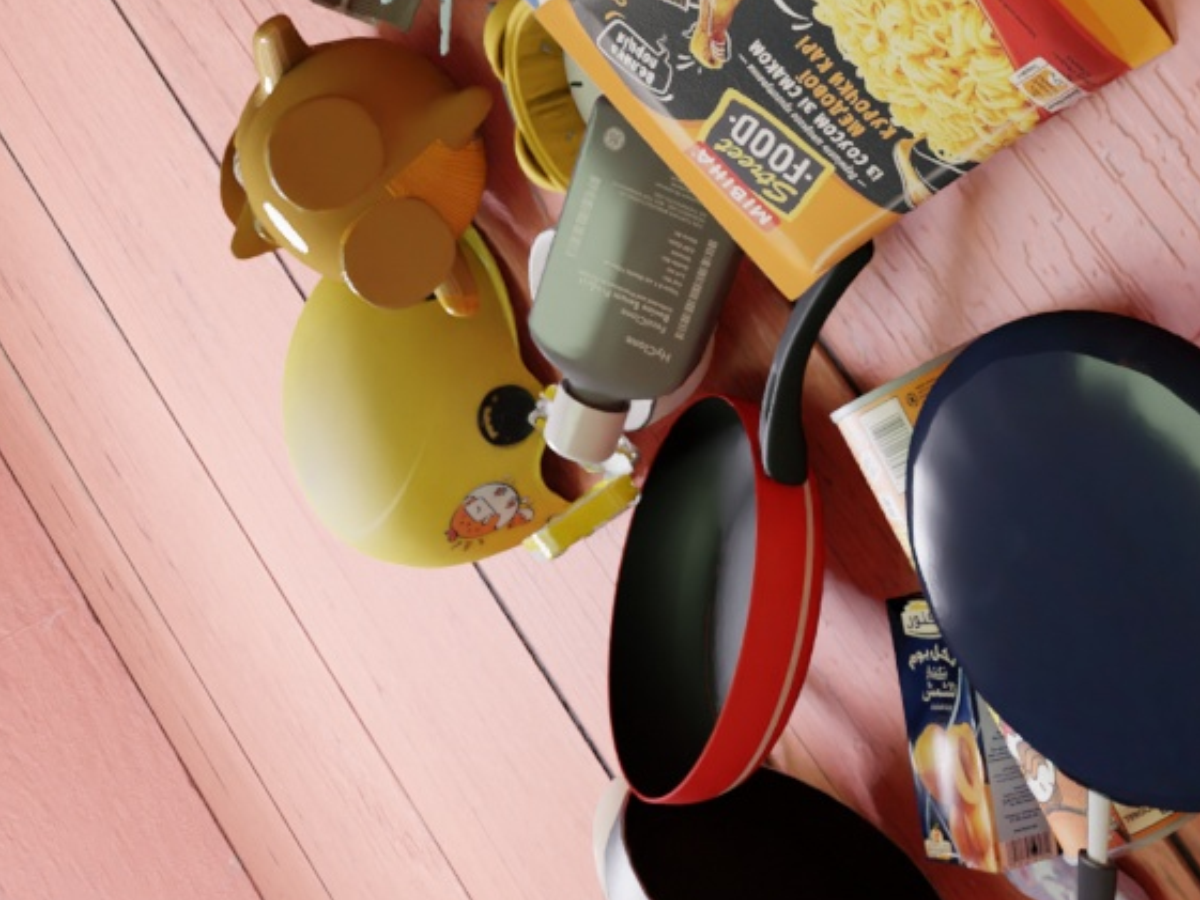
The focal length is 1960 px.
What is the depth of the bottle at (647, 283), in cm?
92.0
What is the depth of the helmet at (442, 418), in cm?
125.9
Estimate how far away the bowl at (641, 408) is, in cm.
101.4
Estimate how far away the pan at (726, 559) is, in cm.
95.1
